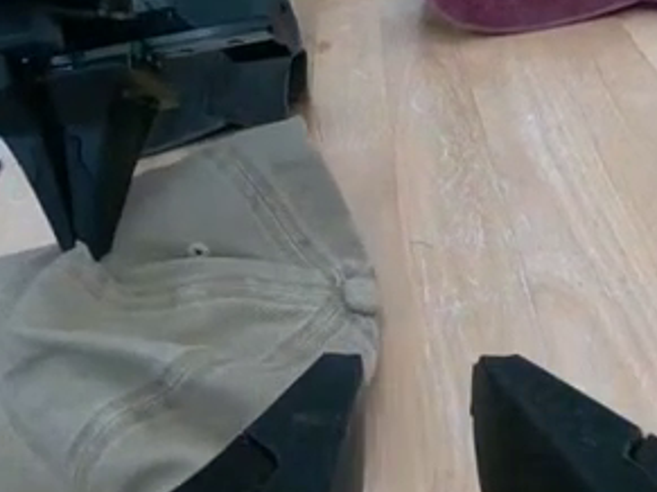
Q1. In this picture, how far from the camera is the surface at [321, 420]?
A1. It's about 3.1 inches away.

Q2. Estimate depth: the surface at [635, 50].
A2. I'd say 15.5 inches.

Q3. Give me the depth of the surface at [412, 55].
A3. About 18.1 inches from the camera.

